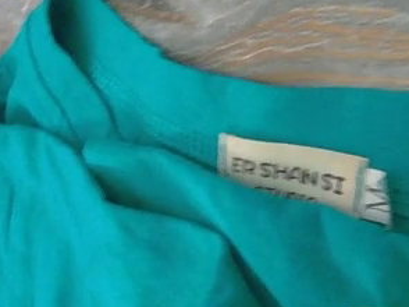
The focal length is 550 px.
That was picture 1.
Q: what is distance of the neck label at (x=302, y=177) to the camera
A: Roughly 4.5 inches.
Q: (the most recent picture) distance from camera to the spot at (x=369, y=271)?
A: Roughly 3.9 inches.
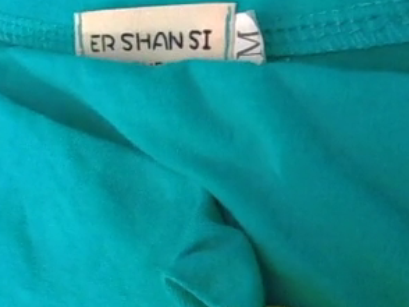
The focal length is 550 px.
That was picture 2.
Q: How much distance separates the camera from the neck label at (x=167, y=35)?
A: Roughly 4.1 inches.
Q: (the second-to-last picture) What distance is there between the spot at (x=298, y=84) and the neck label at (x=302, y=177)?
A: Roughly 0.8 inches.
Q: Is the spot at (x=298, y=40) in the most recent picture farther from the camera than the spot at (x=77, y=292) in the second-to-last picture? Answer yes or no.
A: No.
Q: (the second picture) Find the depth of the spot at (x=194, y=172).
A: Roughly 3.9 inches.
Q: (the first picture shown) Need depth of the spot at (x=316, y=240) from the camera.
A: Roughly 4.3 inches.
